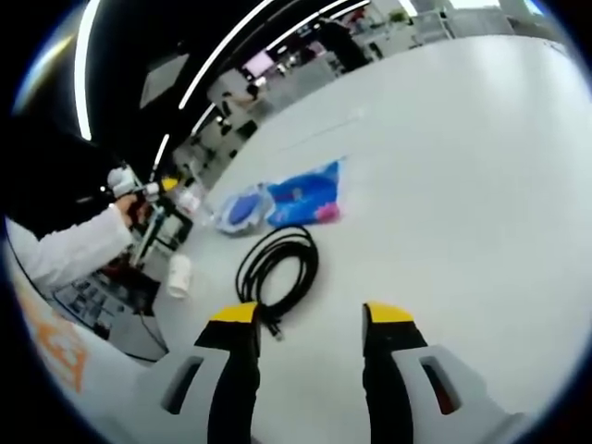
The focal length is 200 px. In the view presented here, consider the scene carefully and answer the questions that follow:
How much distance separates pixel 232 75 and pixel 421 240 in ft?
15.153

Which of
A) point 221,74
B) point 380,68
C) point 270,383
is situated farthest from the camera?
point 221,74

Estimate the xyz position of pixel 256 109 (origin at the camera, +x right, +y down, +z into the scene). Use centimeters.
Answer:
(-72.6, -159.7, 254.8)

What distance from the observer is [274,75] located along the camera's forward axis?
2921 mm

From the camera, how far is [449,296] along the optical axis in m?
0.104

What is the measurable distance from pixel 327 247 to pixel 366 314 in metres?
0.119

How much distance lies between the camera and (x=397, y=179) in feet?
0.660

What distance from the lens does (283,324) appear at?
0.178 m

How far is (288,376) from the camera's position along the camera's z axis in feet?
0.444

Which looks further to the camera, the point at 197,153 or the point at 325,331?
the point at 197,153

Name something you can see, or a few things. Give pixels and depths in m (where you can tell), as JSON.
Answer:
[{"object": "blue packets", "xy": [304, 199], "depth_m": 0.270}, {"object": "bottle", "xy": [191, 199]}, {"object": "coiled cable", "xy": [277, 267]}, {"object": "small white cylinder", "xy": [178, 275], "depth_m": 0.349}]

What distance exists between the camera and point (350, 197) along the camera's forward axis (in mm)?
233

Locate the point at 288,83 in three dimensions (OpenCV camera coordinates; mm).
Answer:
(-102, -791, 968)

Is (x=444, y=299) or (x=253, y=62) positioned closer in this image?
(x=444, y=299)

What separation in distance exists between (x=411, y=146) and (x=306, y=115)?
487 millimetres

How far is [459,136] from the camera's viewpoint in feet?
0.558

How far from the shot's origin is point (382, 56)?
6.316 ft

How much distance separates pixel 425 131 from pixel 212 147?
4.744 metres
